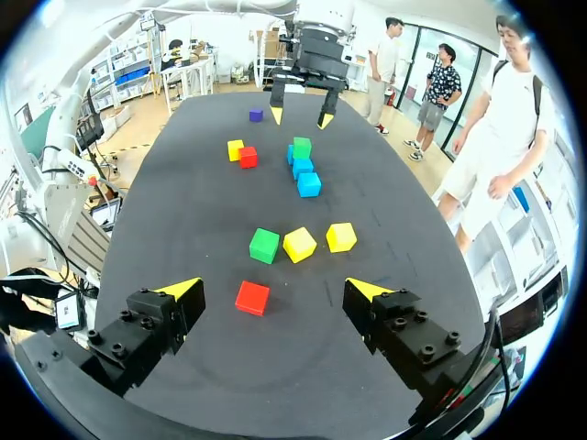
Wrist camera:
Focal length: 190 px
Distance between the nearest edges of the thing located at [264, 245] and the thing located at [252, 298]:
1.5in
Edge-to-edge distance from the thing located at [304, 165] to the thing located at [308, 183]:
0.6in
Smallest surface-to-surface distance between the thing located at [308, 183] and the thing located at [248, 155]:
3.4in
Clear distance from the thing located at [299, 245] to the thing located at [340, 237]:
1.2in
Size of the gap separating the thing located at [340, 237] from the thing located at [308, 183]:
3.0in
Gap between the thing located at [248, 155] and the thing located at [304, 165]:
2.6in
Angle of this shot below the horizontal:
53°
